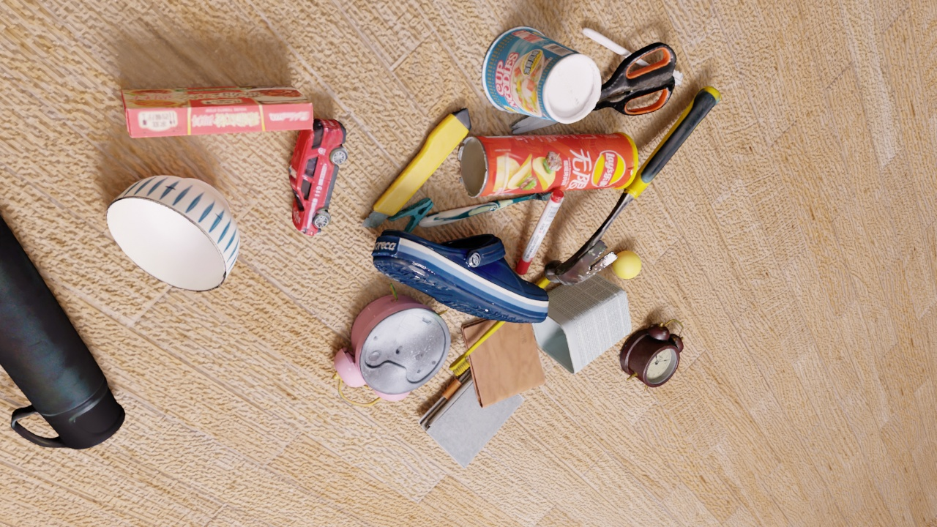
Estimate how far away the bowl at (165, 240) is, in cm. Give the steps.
Opposite edges: (110, 232), (239, 232)
True size ≈ 12.0 cm
Apparent size = 239 - 110 = 129 px
Focal length ≈ 670 px
Distance = focal length · true size / apparent size = 670 · 12.0 / 129 = 62.3 cm
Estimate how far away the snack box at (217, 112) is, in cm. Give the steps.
Opposite edges: (124, 114), (313, 108)
True size ≈ 17.0 cm
Apparent size = √((313 - 124)² + (114 - 108)²) = 189 px
Distance = focal length · true size / apparent size = 670 · 17.0 / 189 = 60.3 cm
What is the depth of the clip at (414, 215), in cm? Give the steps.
Opposite edges: (389, 221), (428, 197)
True size ≈ 5.2 cm
Apparent size = √((428 - 389)² + (221 - 197)²) = 46 px
Distance = focal length · true size / apparent size = 670 · 5.2 / 46 = 75.7 cm
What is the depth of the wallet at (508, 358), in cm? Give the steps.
Opposite edges: (478, 319), (498, 401)
True size ≈ 11.4 cm
Apparent size = √((498 - 478)² + (401 - 319)²) = 84 px
Distance = focal length · true size / apparent size = 670 · 11.4 / 84 = 90.9 cm
